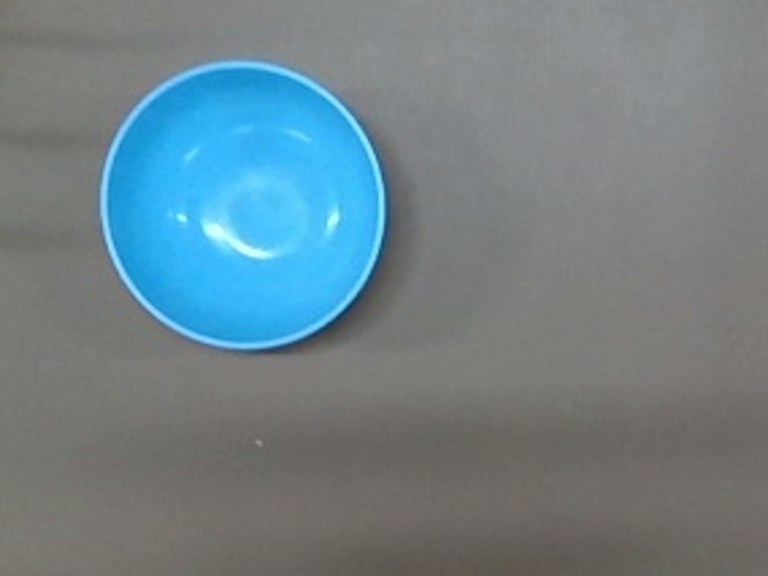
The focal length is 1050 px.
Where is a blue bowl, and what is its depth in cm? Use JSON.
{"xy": [244, 201], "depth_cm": 53.8}
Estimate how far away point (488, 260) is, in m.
0.548
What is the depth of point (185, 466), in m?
0.563
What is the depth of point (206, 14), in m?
0.536
